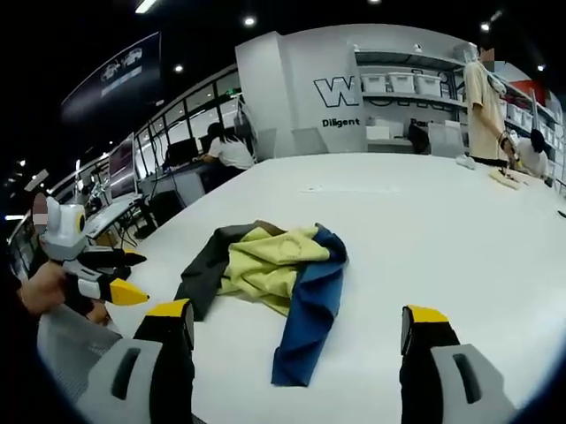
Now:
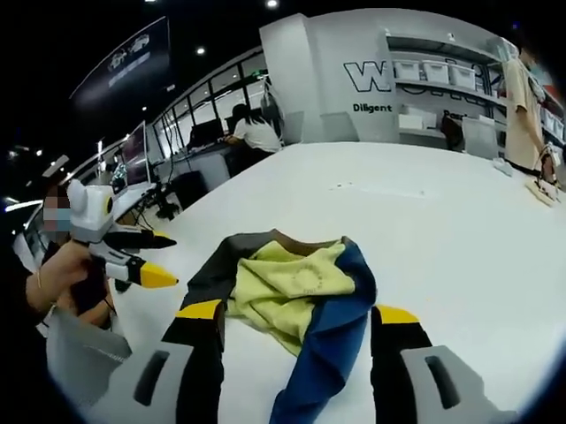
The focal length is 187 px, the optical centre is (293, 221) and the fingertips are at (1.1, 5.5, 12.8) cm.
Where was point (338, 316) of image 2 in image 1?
[318, 273]
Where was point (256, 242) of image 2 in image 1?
[244, 229]
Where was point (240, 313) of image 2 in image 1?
[234, 288]
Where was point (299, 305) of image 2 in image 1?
[284, 271]
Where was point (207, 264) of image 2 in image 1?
[201, 253]
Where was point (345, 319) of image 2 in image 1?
[324, 273]
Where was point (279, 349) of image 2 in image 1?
[271, 313]
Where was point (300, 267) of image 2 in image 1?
[282, 239]
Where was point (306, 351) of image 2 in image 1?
[296, 302]
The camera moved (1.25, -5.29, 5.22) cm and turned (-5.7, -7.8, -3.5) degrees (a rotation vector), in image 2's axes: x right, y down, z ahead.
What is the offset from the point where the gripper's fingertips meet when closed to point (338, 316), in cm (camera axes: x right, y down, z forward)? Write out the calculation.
Match in image 1: (318, 273)
Lens distortion: too large to triangulate
Depth by eye ≈ 17.0 cm
Right of the camera ≈ 4.6 cm
Down from the camera ≈ 9.7 cm
Offset = (right, down, depth) − fingertips = (4.6, 9.7, 17.0) − (1.1, 5.5, 12.8) = (3.5, 4.2, 4.2) cm
Between the fingers? no
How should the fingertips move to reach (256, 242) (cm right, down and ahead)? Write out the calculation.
Match in image 1: (244, 229)
Lens distortion: small
With the camera's turn undone = (244, 229) rotated by (5.7, 7.8, 3.5) degrees = (271, 208)
Disparity in y = 208 − 242 = -34 px
Pixels from centre = 208 − 221 = -13 px
Depth = (focal length × move down − pixels from centre × move ahead) ÷ disparity = (187 × (-5.29) − (-13) × 5.22) ÷ (-34) = (-989.23 − (-67.86)) ÷ (-34) = -921.37 ÷ (-34) = 27.1 cm
Right of the camera = (x − centre x) × depth ÷ focal length = (256 − 293) × 27.1 ÷ 187 = -5.4 cm
Down from the camera = (y − centre y) × depth ÷ focal length = (242 − 221) × 27.1 ÷ 187 = 3.0 cm
Offset = (right, down, depth) − fingertips = (-5.4, 3.0, 27.1) − (1.1, 5.5, 12.8) = (-6.5, -2.5, 14.3) cm
Between the fingers? no
